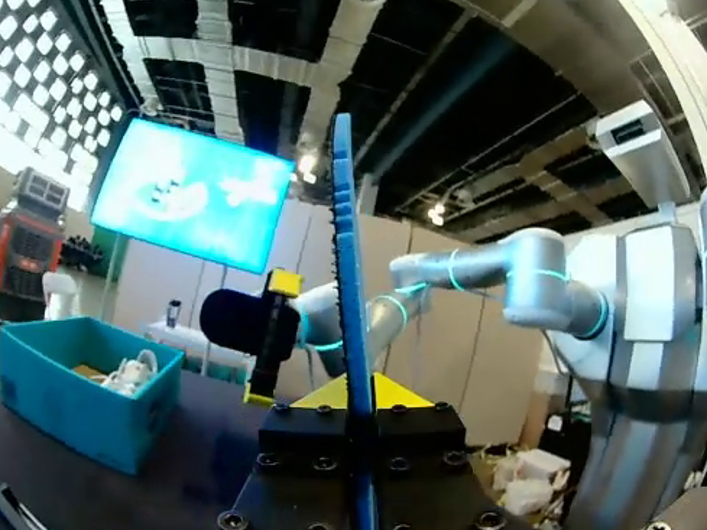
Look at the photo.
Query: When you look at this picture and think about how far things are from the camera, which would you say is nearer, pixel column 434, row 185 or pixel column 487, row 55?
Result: pixel column 487, row 55
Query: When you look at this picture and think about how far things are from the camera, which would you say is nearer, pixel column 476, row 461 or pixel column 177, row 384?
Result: pixel column 177, row 384
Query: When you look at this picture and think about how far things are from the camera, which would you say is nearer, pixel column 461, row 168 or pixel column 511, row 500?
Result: pixel column 511, row 500
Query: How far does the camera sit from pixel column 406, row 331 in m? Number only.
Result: 2.34
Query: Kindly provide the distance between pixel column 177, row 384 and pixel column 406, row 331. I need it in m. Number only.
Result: 1.95
